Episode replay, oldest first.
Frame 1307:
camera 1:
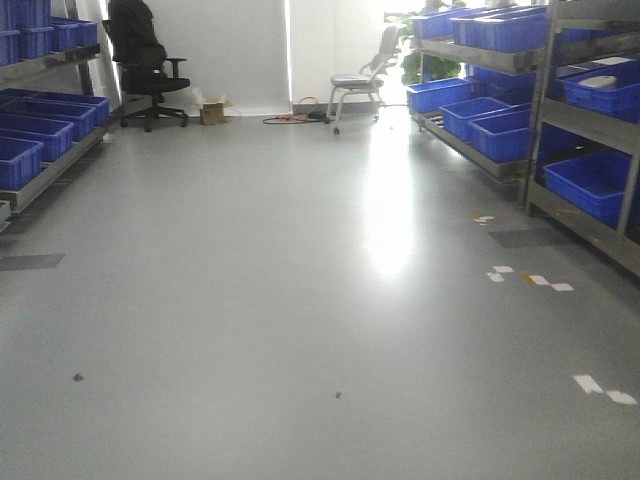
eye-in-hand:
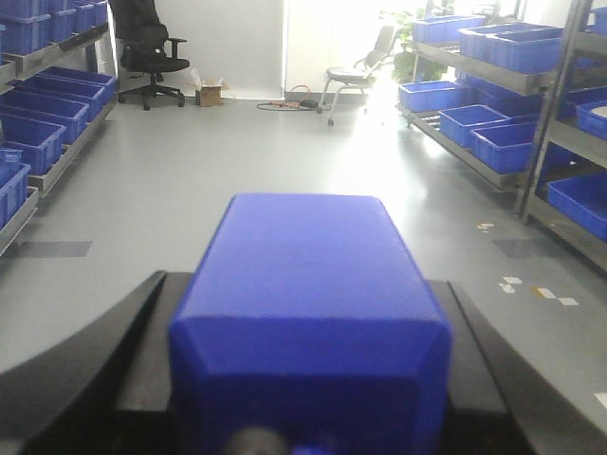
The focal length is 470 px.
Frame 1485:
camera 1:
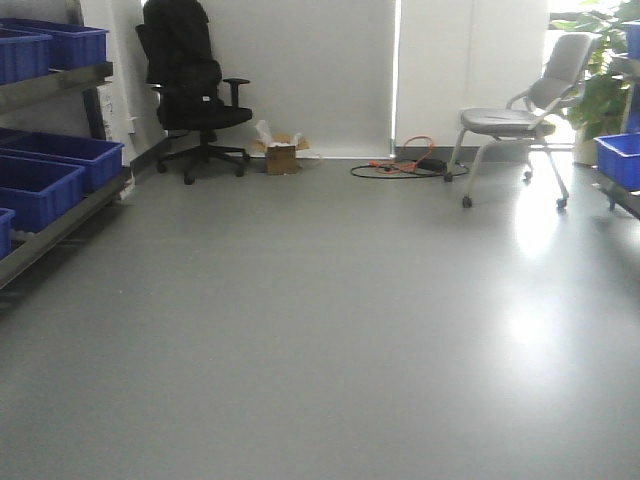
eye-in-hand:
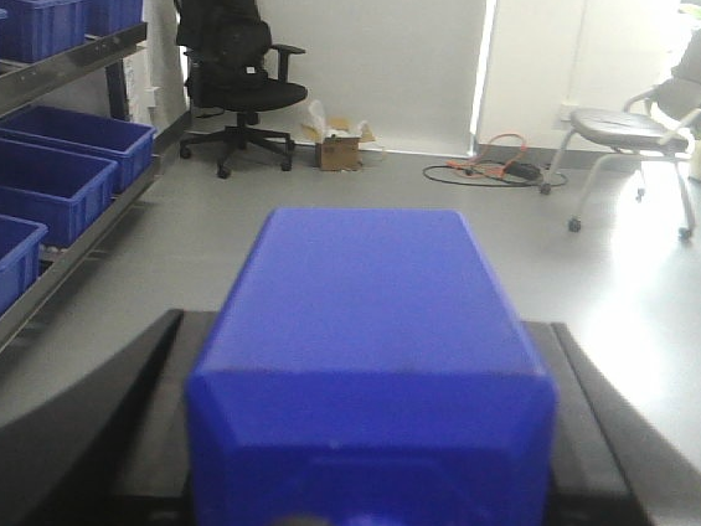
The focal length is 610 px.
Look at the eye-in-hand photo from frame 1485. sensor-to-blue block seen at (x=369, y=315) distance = 0.085 meters
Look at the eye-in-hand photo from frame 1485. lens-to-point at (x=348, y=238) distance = 0.108 meters
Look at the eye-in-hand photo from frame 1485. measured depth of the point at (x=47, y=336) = 1.759 meters
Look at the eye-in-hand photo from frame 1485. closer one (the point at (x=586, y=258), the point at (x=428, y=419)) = The point at (x=428, y=419)
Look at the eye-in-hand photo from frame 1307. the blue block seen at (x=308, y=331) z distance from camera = 0.071 meters
